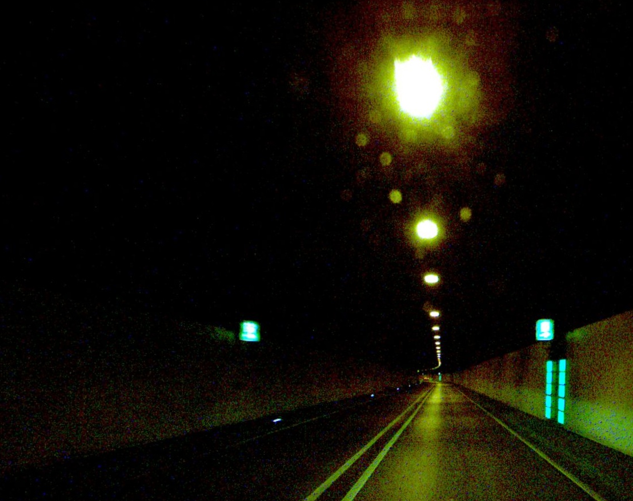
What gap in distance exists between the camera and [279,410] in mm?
21223

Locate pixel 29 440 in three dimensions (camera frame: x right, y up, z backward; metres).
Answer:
(-4.25, -2.88, -9.09)

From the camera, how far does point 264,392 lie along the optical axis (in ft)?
64.1

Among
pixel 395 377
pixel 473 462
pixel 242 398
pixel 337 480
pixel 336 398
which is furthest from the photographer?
pixel 395 377

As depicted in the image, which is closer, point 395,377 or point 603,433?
point 603,433

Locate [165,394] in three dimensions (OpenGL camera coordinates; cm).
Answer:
(-333, -325, -1314)

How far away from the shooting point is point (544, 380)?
54.5ft

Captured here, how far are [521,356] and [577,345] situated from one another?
385 inches

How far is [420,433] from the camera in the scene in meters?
14.4

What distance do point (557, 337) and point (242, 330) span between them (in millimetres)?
9442

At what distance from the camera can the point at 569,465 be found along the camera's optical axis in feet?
27.7

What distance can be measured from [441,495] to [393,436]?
7.49m

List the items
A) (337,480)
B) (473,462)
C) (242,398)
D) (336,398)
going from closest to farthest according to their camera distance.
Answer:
1. (337,480)
2. (473,462)
3. (242,398)
4. (336,398)

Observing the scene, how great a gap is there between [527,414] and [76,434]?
15.6 meters

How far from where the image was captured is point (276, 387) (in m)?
20.9

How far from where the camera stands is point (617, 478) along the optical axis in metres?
6.69

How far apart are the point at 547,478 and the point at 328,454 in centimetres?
450

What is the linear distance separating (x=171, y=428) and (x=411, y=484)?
7388 mm

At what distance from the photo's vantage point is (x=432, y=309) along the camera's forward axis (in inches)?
1050

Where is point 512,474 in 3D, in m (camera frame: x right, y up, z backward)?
(3.04, -3.41, -7.89)

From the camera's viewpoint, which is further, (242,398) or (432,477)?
(242,398)

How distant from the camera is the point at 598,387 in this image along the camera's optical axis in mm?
10619

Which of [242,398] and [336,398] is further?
[336,398]
